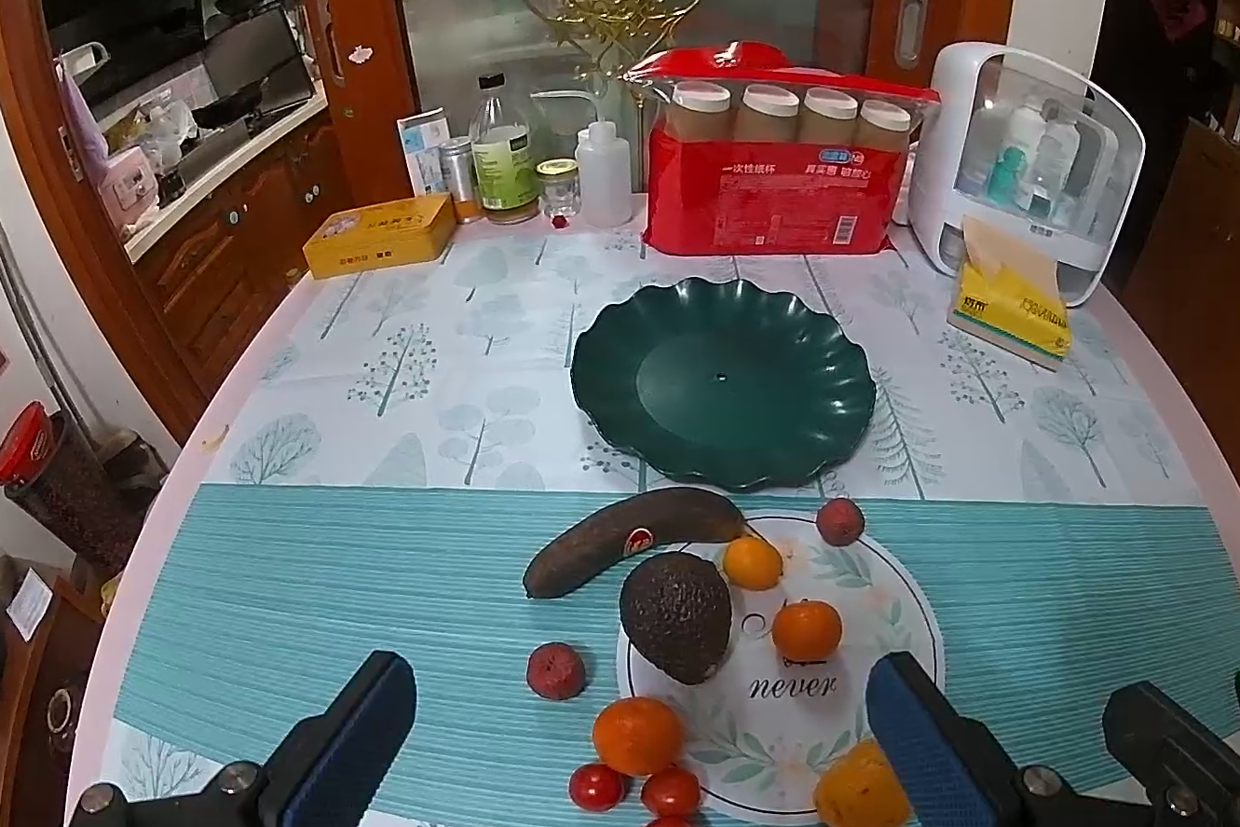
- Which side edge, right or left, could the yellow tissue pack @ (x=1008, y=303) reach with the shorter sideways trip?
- Right.
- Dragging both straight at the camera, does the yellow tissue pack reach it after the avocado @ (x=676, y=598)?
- Yes.
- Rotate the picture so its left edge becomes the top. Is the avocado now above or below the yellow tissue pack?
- Above.
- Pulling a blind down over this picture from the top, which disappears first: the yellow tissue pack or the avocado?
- The yellow tissue pack.
